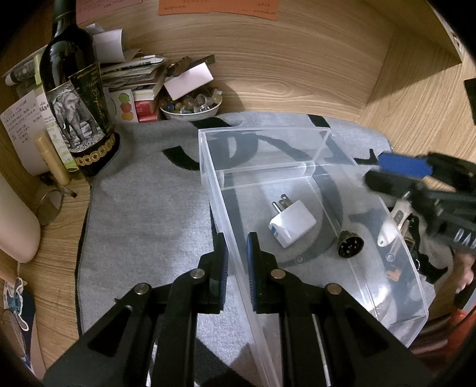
> Measure the round black connector at (350,247) to the grey mat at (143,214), straight line. Write numbers in words.
Twenty-three centimetres
> Could you tell me the width of the white plug adapter? Write numbers in words.
Four centimetres
